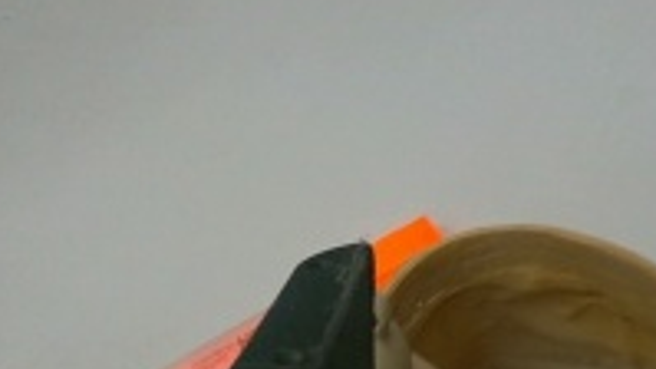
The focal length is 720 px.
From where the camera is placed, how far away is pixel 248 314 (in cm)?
28.1

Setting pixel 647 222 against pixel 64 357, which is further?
pixel 64 357

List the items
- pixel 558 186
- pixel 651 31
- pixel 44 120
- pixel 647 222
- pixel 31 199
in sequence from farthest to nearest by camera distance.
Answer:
pixel 44 120
pixel 31 199
pixel 651 31
pixel 558 186
pixel 647 222

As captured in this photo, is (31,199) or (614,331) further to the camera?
(31,199)

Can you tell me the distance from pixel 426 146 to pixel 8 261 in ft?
0.669

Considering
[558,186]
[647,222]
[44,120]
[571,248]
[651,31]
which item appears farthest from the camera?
[44,120]

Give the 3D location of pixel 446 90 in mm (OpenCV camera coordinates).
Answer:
(55, -43, 327)

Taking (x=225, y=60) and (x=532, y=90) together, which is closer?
(x=532, y=90)

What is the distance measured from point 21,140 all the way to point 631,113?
0.329 meters

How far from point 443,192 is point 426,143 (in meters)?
0.032

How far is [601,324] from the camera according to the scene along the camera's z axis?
0.171 metres

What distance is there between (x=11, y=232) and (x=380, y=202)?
193 millimetres

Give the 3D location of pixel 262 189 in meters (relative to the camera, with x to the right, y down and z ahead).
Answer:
(-0.027, 0.003, 0.329)

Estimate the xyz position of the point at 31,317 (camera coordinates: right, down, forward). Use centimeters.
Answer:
(-12.4, 5.8, 32.9)

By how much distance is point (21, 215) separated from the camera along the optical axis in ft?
1.263

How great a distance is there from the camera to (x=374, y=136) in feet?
1.063

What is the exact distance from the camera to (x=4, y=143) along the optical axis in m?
0.440

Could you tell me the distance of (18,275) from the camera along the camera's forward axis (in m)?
0.353

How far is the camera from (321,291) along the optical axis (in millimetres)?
92

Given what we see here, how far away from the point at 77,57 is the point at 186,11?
0.237 feet

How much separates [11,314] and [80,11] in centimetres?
25.4

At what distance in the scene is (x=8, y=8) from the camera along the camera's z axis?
1.874ft

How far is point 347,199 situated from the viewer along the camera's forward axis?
0.997 feet
